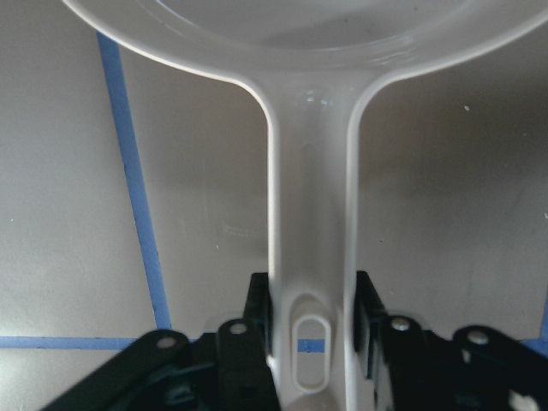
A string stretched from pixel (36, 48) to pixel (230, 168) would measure 11.5 centimetres.
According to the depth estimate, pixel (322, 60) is 18.7 centimetres from the camera.
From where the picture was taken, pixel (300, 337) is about 25.0 centimetres away.
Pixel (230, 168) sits 21.7 centimetres from the camera.
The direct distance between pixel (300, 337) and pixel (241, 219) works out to 8.5 centimetres.
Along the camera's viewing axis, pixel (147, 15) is 17.7 centimetres out.
